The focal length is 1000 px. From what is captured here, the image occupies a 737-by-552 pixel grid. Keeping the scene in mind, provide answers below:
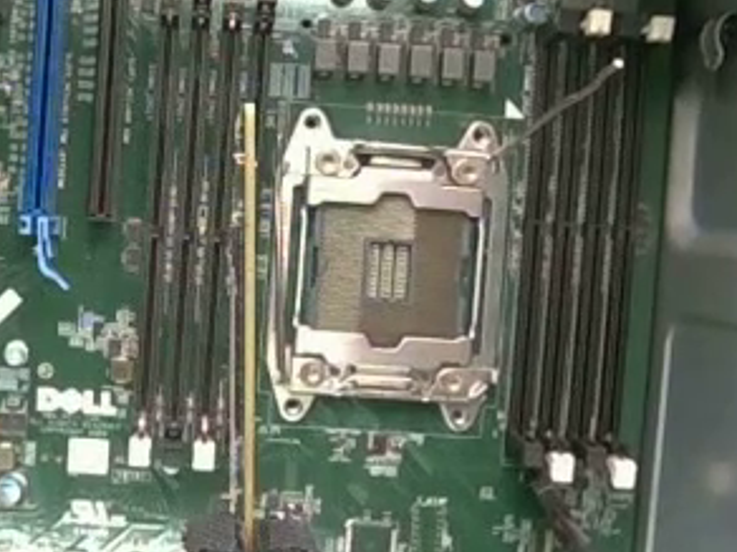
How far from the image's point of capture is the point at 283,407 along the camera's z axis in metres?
0.333

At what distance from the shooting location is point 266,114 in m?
0.326

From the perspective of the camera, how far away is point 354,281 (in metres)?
0.333

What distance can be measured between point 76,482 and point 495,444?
0.141 meters

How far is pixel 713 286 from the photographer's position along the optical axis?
328 mm

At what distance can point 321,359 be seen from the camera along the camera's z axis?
1.086 feet

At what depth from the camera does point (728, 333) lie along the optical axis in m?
0.317

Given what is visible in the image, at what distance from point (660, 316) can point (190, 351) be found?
6.18 inches

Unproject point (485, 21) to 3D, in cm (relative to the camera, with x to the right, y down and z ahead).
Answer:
(3.8, -8.5, 33.9)

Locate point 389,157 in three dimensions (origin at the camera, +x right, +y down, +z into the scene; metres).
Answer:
(0.006, -0.039, 0.332)

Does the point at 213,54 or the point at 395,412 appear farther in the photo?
the point at 395,412

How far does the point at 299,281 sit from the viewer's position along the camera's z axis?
1.081ft

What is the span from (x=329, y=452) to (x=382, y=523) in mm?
30

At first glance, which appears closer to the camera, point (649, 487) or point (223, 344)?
point (223, 344)

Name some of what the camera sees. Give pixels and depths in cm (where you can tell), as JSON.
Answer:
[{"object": "motherboard", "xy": [1, 467], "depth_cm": 31.5}, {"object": "ram", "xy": [248, 339]}, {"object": "processor socket", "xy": [382, 260], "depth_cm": 33.4}]

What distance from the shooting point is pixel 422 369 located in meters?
0.337

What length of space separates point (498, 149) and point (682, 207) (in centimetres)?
6.4
